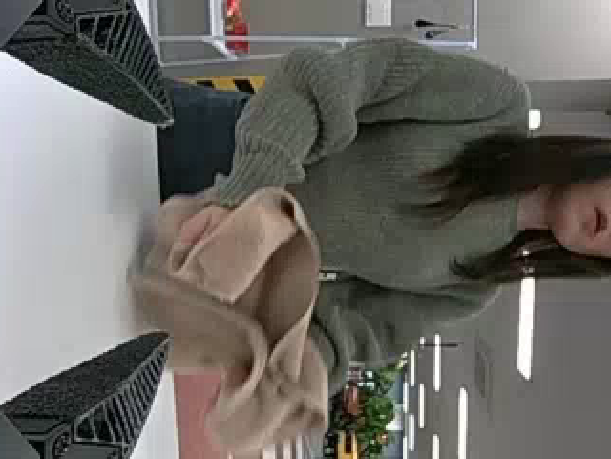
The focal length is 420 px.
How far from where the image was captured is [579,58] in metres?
1.81

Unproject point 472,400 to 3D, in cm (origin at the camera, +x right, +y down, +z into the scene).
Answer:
(232.1, 237.7, 557.7)

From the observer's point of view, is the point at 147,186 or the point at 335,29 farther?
the point at 335,29

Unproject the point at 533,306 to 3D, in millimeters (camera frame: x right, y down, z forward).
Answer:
(2156, 732, 3752)

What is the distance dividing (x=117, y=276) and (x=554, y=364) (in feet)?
12.53

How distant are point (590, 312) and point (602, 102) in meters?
1.46

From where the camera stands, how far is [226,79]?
2073 millimetres

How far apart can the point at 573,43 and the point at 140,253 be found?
6.935ft

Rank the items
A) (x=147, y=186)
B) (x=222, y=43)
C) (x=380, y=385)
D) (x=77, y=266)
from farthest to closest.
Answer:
(x=380, y=385)
(x=222, y=43)
(x=147, y=186)
(x=77, y=266)

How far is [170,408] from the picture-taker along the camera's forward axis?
0.62 meters

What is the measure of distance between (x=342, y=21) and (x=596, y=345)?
267.6 cm

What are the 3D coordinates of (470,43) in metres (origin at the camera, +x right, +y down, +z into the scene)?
(0.709, -0.800, 1.717)

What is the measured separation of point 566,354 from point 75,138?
12.188 feet

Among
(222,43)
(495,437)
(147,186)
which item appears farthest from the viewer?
(495,437)

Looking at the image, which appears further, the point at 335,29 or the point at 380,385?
the point at 380,385

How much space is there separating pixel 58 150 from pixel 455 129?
0.52m

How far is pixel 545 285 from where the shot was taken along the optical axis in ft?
11.54

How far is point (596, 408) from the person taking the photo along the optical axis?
2.70 meters

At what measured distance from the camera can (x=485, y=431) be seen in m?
5.26

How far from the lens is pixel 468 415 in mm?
5713

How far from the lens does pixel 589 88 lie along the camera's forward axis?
6.430ft

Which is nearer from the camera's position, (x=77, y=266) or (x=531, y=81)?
(x=77, y=266)

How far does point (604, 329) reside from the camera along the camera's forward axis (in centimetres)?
260.9
